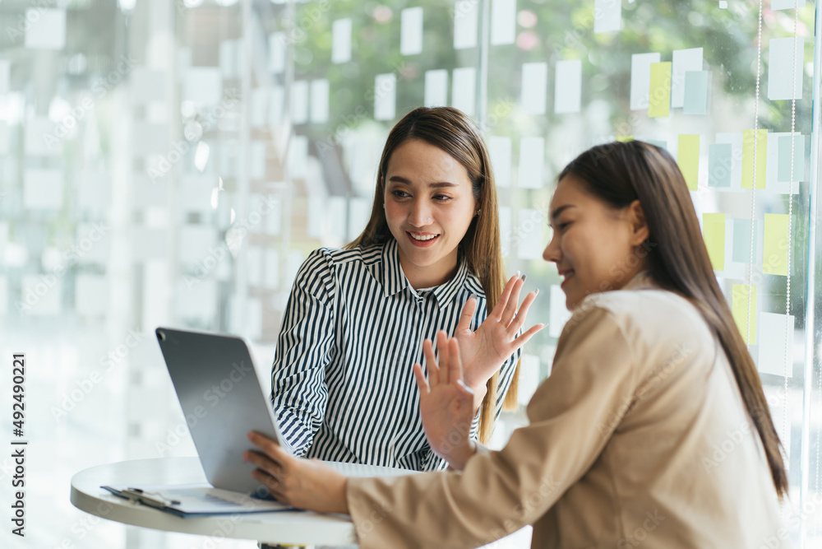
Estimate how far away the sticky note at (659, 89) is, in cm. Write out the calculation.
Opposite edges: (661, 62), (658, 117)
True size ≈ 15.4 cm
Size in pixels = sqrt((661 - 658)^2 + (117 - 62)^2) = 55 px
Focal length ≈ 790 px
Depth = focal length * true size / size in pixels = 790 * 15.4 / 55 = 221.2 cm
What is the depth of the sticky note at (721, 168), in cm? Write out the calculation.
Opposite edges: (720, 143), (719, 187)
True size ≈ 11.5 cm
Size in pixels = sqrt((720 - 719)^2 + (187 - 143)^2) = 44 px
Depth = focal length * true size / size in pixels = 790 * 11.5 / 44 = 206.5 cm
